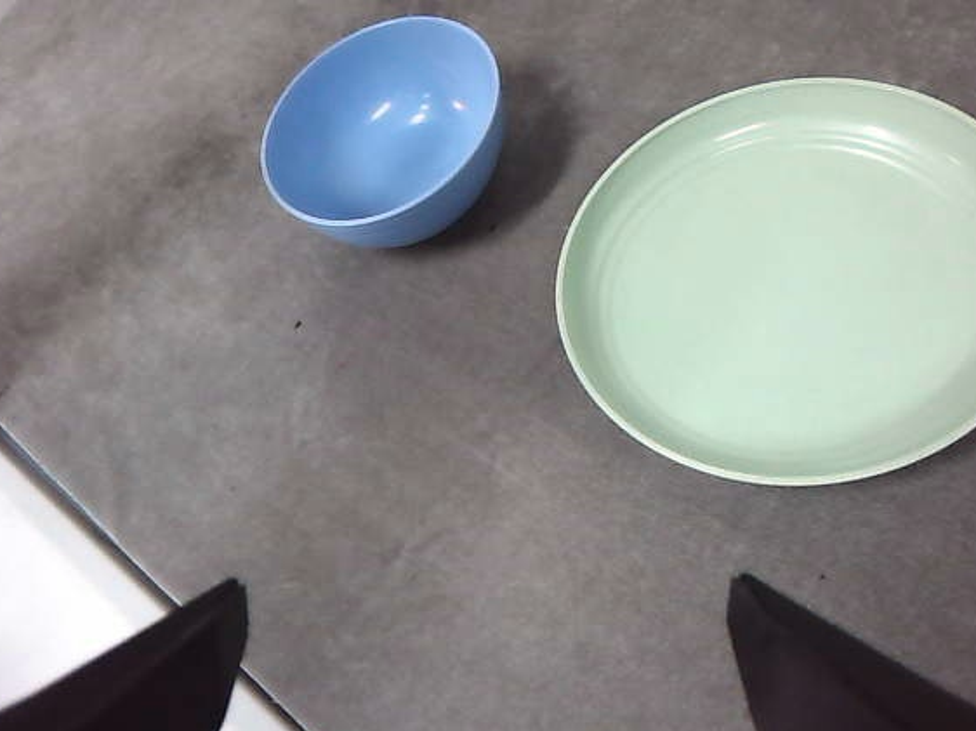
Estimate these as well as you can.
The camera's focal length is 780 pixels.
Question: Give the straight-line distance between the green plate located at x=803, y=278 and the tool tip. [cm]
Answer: About 28.5 centimeters

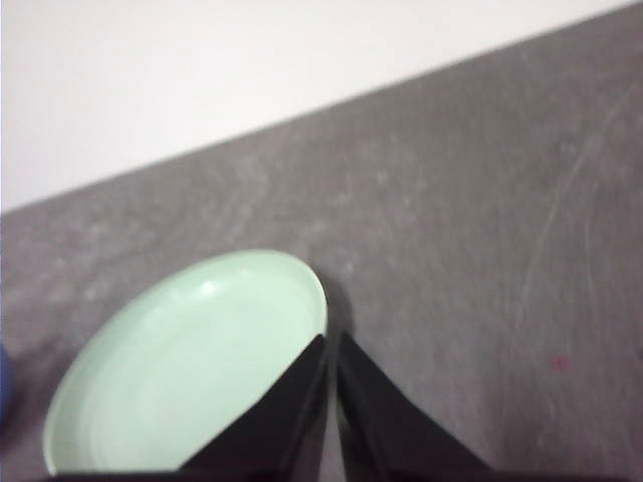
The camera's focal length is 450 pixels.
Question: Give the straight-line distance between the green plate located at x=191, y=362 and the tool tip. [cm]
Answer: About 23.9 centimeters

